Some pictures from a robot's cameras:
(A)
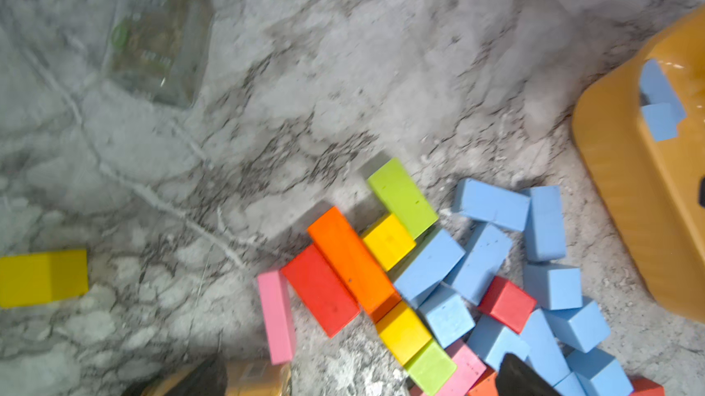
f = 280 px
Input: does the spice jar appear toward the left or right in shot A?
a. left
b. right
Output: a
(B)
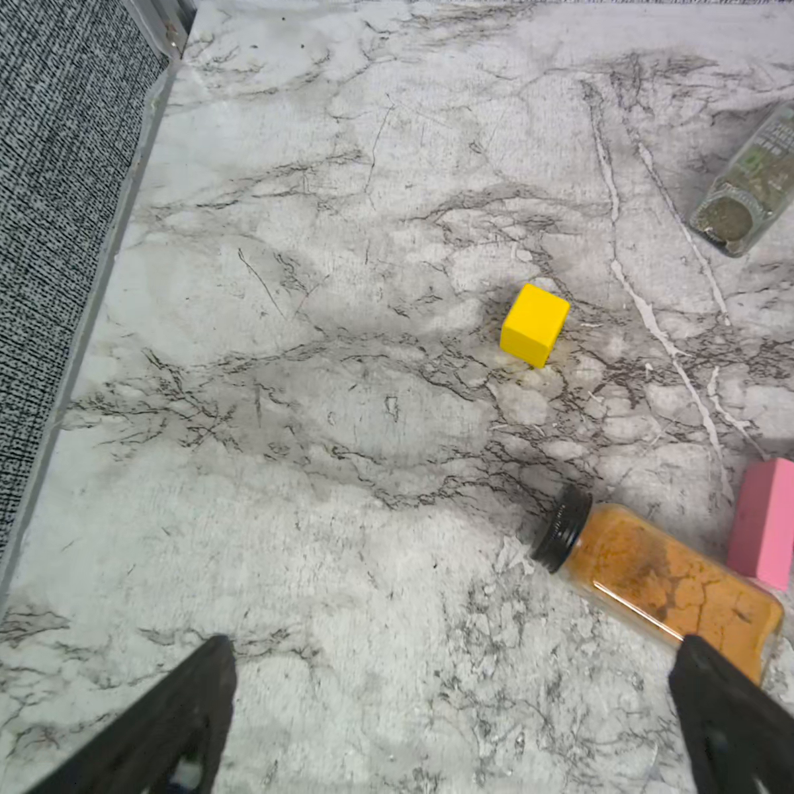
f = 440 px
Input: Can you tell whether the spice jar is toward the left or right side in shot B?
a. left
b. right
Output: b
